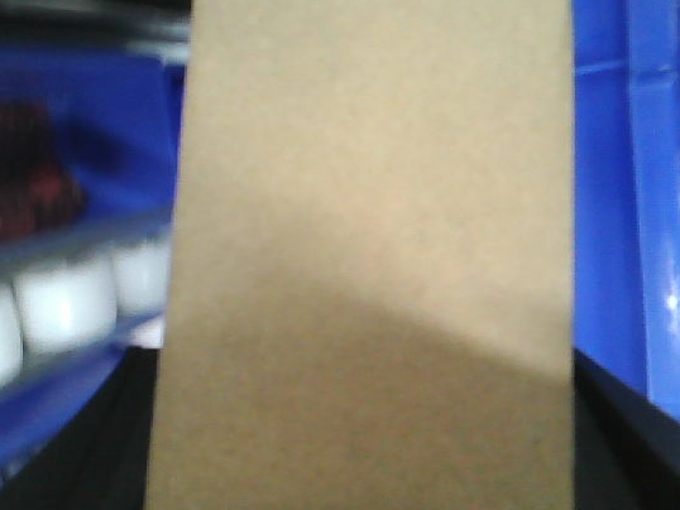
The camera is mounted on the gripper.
Tell me the distance between the camera and the plain tan cardboard box at (370, 239). Measure in cm. Tell me briefly.
Maybe 8.0 cm.
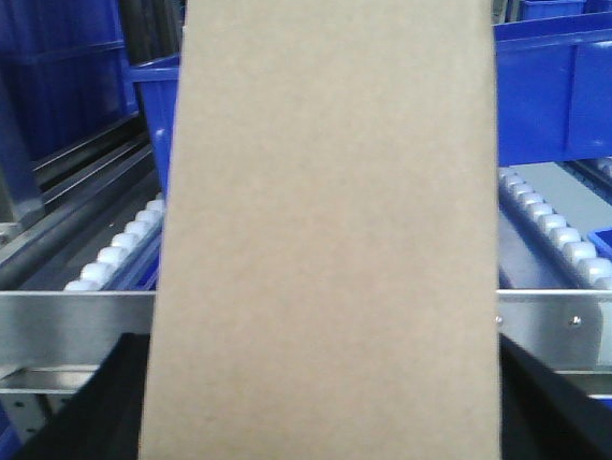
Tell me the distance between the camera and the cardboard box at (324, 240). Measure in cm. Tell me briefly.
Maybe 8.1 cm.
